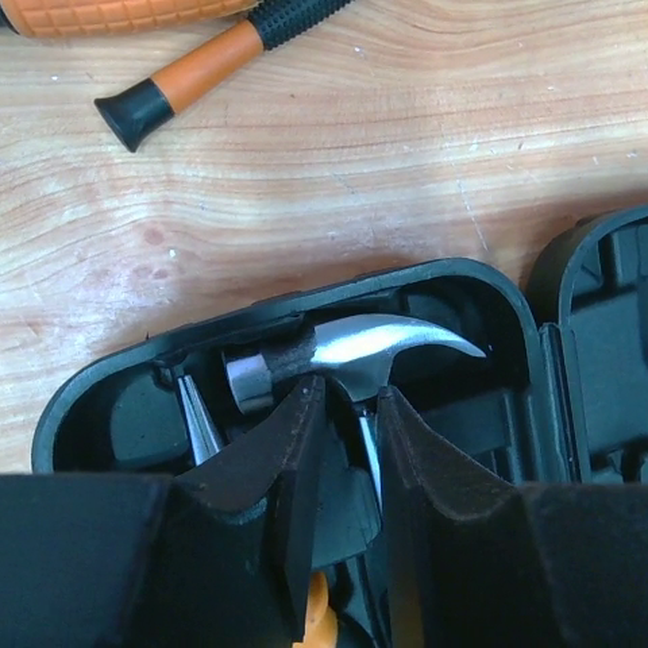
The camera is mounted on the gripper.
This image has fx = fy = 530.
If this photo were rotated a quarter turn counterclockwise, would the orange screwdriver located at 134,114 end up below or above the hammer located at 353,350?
Below
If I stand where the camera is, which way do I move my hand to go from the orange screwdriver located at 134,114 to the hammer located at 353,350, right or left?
Right
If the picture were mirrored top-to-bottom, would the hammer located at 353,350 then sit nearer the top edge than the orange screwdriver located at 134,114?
Yes
